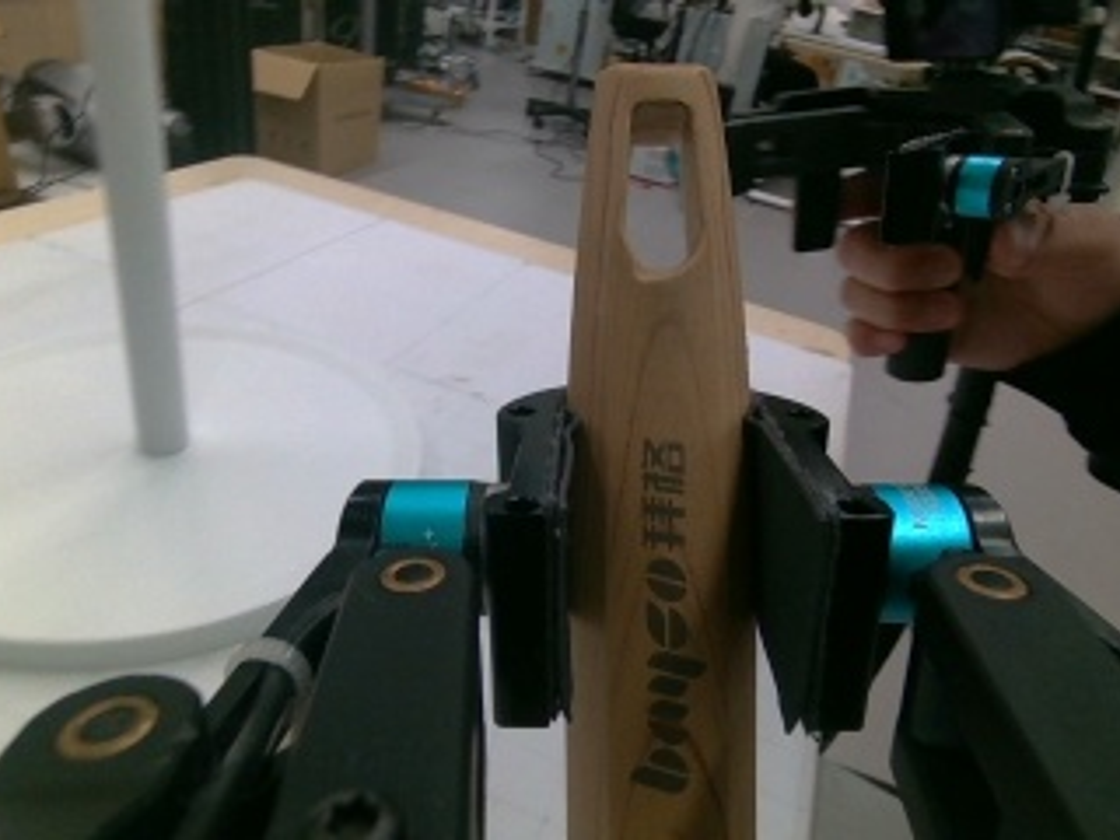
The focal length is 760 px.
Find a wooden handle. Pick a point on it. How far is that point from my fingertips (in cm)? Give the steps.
Where the fingertips would meet: pixel (646, 469), depth ≈ 11.4 cm
Wooden handle: pixel (659, 740), depth ≈ 8.1 cm
Ahead = object depth - fingertip depth = 8.1 - 11.4 = -3.3 cm
Right of the fingertips ≈ -0.1 cm
Down from the fingertips ≈ 2.7 cm
Distance = √(ahead² + right² + down²) = √((-3.3)² + (-0.1)² + 2.7²) = 4.3 cm
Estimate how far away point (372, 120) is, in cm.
269.1
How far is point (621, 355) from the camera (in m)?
0.084
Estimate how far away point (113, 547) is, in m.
0.262
